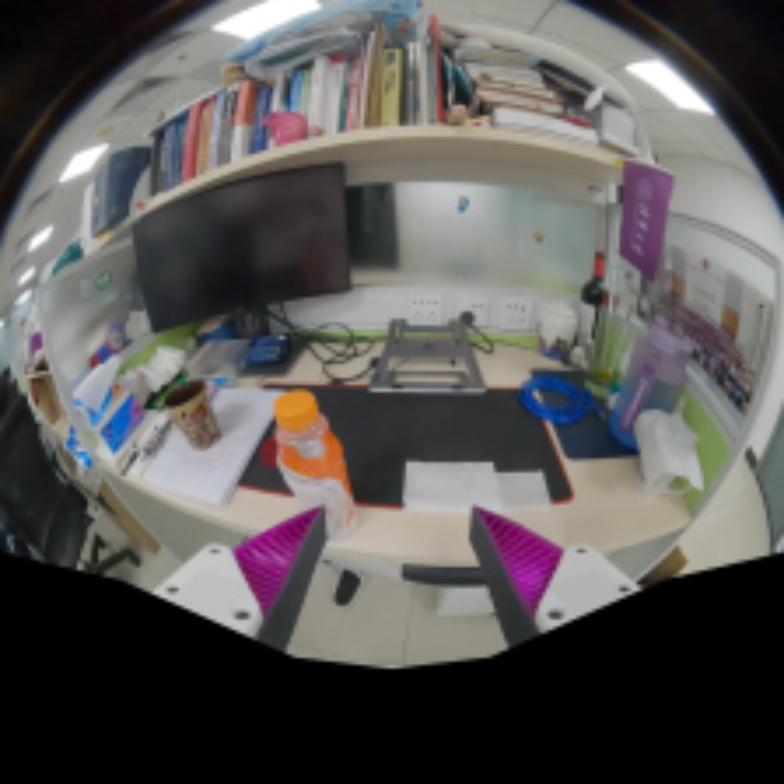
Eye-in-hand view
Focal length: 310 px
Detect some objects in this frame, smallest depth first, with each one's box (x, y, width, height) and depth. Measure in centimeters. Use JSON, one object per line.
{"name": "orange juice bottle", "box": [273, 392, 84, 147], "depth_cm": 26.6}
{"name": "brown paper cup", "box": [164, 382, 56, 70], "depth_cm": 41.4}
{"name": "black desk mat", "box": [532, 371, 105, 91], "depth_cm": 45.6}
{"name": "black desk mat", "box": [242, 385, 332, 123], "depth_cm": 51.7}
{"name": "blue coiled cable", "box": [518, 374, 84, 50], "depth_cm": 53.1}
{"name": "open white notebook", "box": [144, 388, 136, 116], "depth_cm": 54.4}
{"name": "black computer monitor", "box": [133, 164, 217, 168], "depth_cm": 58.3}

